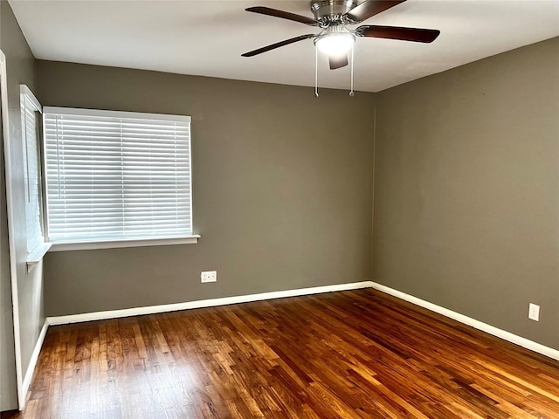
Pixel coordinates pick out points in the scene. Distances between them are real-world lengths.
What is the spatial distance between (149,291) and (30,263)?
4.78 ft

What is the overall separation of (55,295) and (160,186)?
1380mm

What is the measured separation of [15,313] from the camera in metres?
2.31

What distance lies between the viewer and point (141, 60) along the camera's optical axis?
355 centimetres

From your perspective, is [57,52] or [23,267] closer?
[23,267]

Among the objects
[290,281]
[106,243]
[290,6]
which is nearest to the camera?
[290,6]

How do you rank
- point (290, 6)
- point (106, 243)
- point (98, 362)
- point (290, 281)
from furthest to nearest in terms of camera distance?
point (290, 281) → point (106, 243) → point (98, 362) → point (290, 6)

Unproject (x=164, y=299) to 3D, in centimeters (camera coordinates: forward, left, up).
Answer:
(407, 117, -92)

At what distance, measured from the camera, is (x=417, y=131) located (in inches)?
168

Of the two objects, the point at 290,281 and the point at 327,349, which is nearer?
the point at 327,349

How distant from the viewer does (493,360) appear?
3.01 metres

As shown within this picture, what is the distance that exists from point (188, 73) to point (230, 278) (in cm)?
216

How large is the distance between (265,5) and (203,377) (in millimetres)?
2439

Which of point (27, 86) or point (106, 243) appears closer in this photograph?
point (27, 86)

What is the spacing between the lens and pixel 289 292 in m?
4.61

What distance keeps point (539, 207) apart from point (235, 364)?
2621mm

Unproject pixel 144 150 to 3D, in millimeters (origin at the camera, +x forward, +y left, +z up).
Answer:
(3904, 1317, 576)

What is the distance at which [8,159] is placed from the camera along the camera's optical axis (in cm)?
227

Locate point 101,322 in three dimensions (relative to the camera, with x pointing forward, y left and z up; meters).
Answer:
(3.77, 1.68, -1.07)

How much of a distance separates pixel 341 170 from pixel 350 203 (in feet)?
1.39

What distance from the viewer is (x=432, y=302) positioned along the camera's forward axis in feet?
13.6

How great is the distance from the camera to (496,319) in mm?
3479

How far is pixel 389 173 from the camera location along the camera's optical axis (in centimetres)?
470
